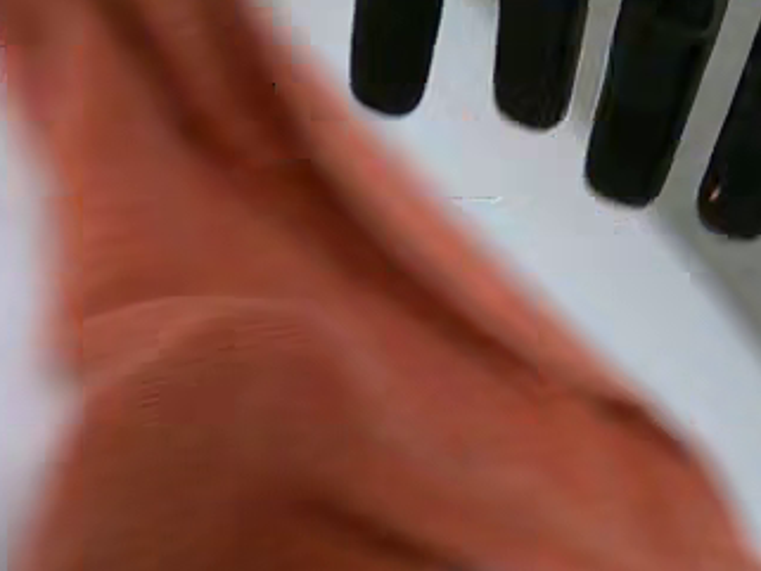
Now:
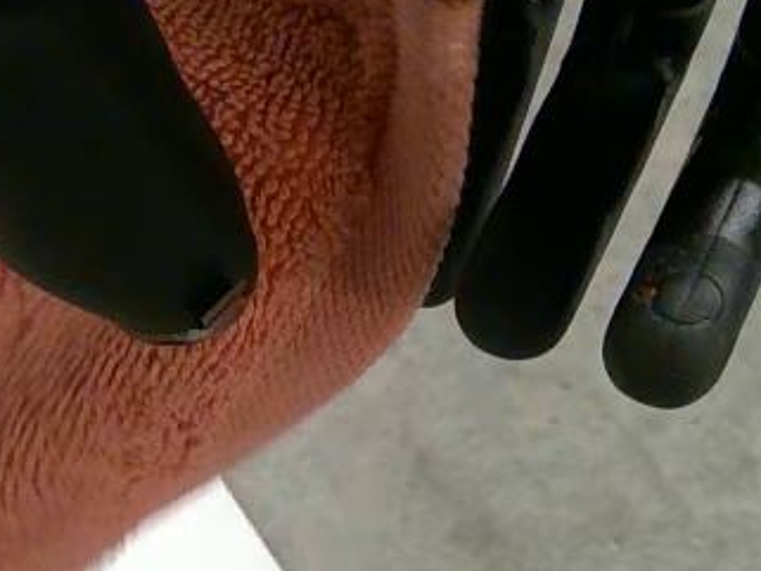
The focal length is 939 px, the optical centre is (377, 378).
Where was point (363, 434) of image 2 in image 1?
out of view
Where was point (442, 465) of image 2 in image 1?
out of view
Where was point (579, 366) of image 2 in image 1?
out of view
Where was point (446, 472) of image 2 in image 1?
out of view
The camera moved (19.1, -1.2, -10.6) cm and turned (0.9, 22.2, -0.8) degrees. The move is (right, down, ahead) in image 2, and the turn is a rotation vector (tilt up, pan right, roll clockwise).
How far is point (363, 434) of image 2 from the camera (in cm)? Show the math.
Same point in image 1: out of view, so can't triangulate
Depth ≈ 75.0 cm
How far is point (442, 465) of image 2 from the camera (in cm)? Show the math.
Same point in image 1: out of view, so can't triangulate
Depth ≈ 72.8 cm
